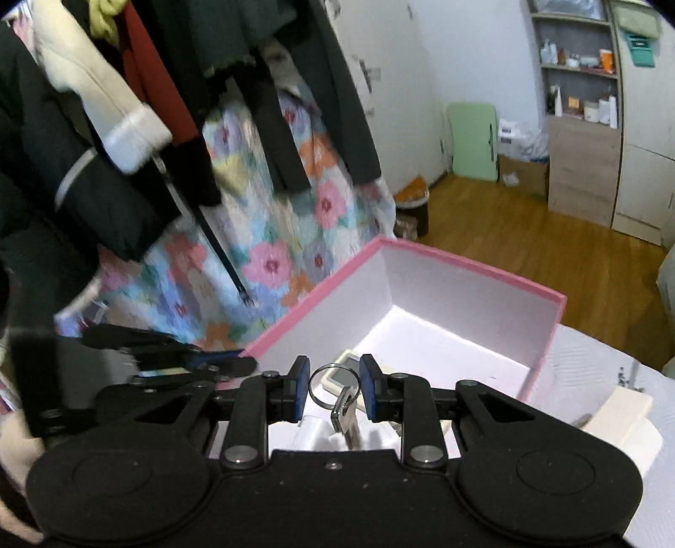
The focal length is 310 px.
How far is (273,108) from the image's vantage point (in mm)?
849

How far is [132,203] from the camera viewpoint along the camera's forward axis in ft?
1.453

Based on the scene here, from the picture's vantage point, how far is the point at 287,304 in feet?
3.307

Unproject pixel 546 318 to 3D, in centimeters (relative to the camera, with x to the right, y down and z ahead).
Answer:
(18.5, 2.1, 22.7)

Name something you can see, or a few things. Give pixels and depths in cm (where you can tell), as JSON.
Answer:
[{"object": "silver key", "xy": [347, 417]}, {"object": "metal key ring", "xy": [333, 386]}, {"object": "pink box", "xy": [472, 270], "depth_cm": 26.6}]

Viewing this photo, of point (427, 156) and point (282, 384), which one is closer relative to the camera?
point (282, 384)

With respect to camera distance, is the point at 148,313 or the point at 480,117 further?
the point at 480,117

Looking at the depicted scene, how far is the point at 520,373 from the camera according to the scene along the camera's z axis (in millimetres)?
275

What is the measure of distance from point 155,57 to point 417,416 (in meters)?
0.724

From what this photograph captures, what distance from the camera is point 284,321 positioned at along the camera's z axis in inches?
10.95

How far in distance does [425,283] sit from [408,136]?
6.029ft

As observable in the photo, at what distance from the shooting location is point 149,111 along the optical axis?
375mm

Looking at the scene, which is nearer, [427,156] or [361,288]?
[361,288]

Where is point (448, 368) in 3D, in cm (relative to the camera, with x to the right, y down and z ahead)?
(12.2, 7.9, 31.1)

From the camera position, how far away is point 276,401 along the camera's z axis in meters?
0.094

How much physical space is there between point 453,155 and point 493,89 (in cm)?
67.4

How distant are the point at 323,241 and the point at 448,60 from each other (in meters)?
1.748

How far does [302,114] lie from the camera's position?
0.920 meters
